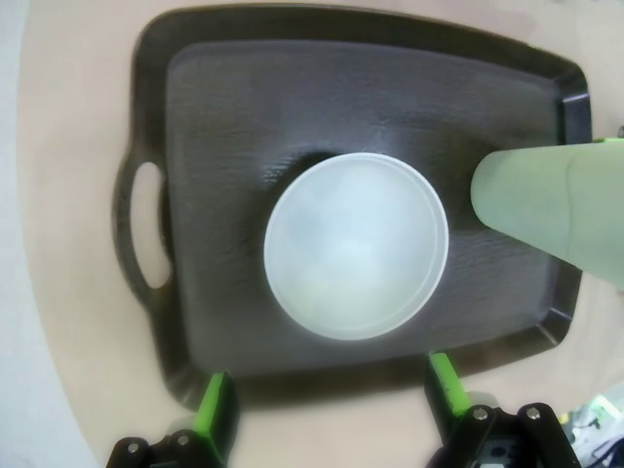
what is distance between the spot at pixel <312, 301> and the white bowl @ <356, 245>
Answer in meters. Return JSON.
{"estimate_m": 0.053}
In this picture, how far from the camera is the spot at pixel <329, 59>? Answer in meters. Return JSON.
{"estimate_m": 0.232}
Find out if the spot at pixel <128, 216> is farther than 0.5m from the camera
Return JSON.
{"estimate": false}
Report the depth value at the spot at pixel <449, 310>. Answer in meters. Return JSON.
{"estimate_m": 0.308}
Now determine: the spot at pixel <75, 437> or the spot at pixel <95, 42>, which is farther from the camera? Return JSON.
{"estimate": "spot at pixel <75, 437>"}
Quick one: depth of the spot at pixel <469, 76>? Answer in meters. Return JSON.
{"estimate_m": 0.262}
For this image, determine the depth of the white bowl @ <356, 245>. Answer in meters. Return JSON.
{"estimate_m": 0.259}
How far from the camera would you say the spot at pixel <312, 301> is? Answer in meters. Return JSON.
{"estimate_m": 0.258}
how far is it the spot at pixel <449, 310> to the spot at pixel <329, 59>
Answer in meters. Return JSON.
{"estimate_m": 0.240}
